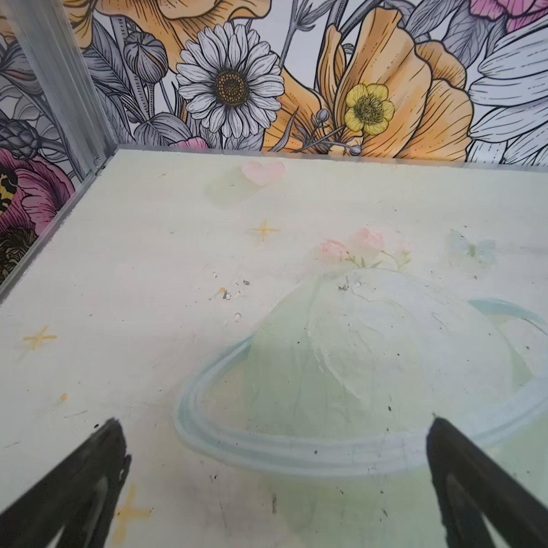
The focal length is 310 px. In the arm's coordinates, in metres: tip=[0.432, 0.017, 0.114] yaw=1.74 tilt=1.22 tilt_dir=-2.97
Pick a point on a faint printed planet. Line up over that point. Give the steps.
Faint printed planet: pixel (366, 370)
Where the gripper would land: (277, 502)
Offset right in the image ≈ 0.064 m
Offset up in the image ≈ 0.070 m
Image right, in the arm's axes = (cos(yaw), sin(yaw)) = (cos(1.74), sin(1.74)) = (-0.168, 0.986)
Image up, in the arm's axes = (-sin(yaw), cos(yaw)) = (-0.986, -0.168)
Move = offset right × image right + offset up × image up = 0.064 × (-0.168, 0.986) + 0.070 × (-0.986, -0.168) = (-0.080, 0.051) m
Goal = tip + move = (0.432, 0.017) + (-0.080, 0.051) = (0.352, 0.068) m
Distance to move = √((-0.080)² + 0.051²) = 0.095 m
Lined up before moving (within 0.02 m)? 0.095 ≥ 0.02, so no
